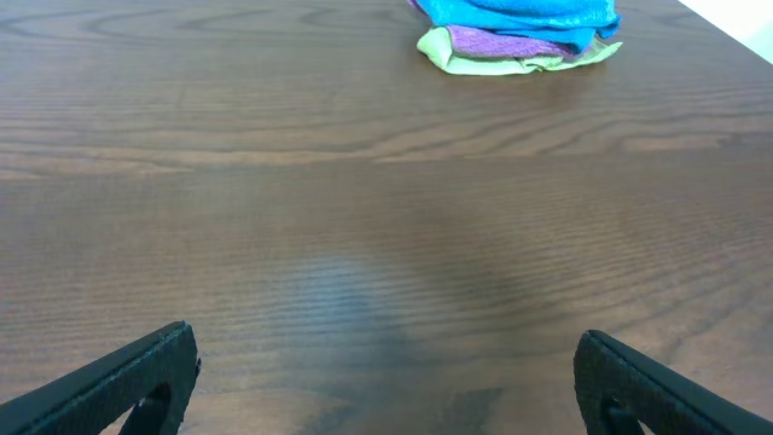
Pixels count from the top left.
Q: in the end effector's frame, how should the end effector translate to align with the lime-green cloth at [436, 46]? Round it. 5 cm to the right; 6 cm up
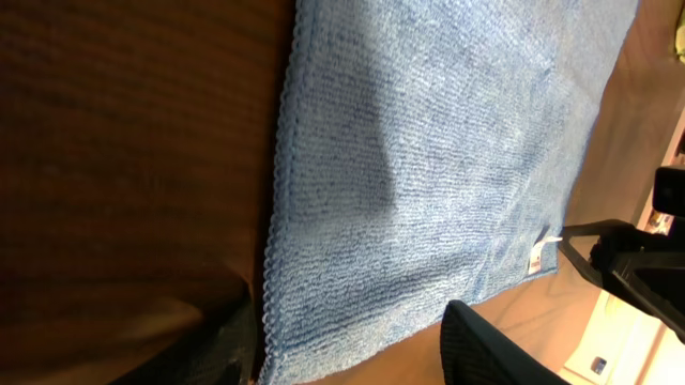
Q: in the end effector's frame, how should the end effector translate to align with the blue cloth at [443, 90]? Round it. 4 cm to the right; 5 cm up
